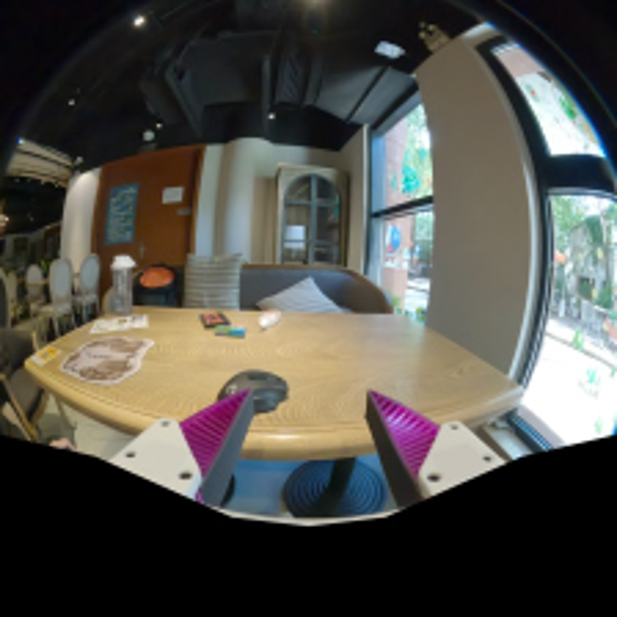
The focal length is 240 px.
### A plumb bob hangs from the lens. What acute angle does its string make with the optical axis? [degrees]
77°

